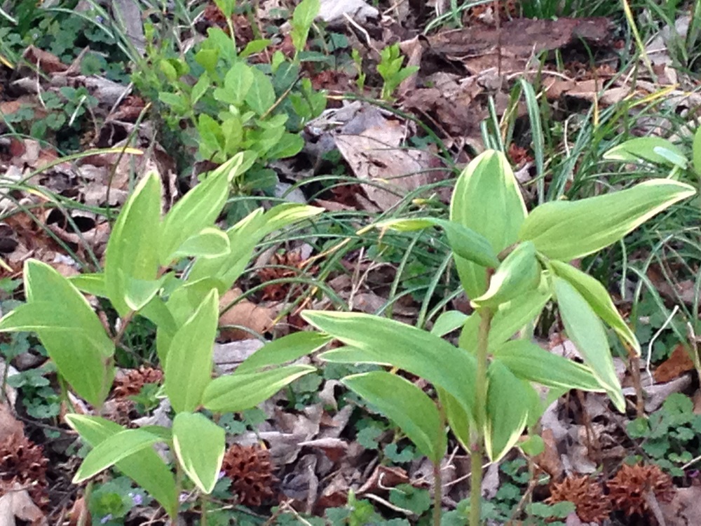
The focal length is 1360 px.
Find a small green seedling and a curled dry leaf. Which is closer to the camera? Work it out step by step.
Small green seedling: at (392, 70), depth ≈ 107.4 cm
Curled dry leaf: at (243, 317), depth ≈ 92.7 cm
Compare the depths: 92.7 < 107.4
Closer: curled dry leaf
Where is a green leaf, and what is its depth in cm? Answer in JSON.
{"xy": [597, 218], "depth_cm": 58.6}
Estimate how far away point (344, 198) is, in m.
1.05
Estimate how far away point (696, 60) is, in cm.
119.7
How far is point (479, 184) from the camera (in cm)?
62.2
